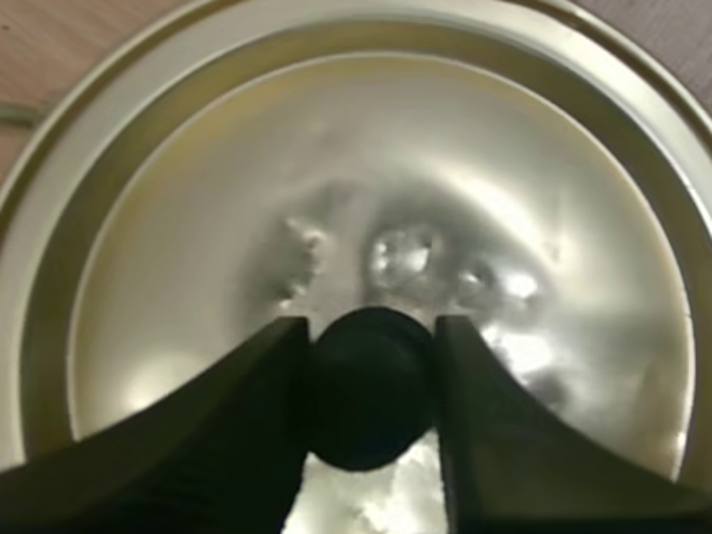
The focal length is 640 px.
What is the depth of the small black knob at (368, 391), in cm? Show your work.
Real span: about 2.9 cm
Opposite edges: (363, 472), (374, 308)
Span in the image = sqrt((374 - 363)^2 + (472 - 308)^2) = 164 px
Depth = focal length * real span / span in the image = 640 * 2.9 / 164 = 11.3 cm
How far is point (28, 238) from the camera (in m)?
0.131
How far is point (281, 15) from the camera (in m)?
0.136
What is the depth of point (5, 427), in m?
0.128
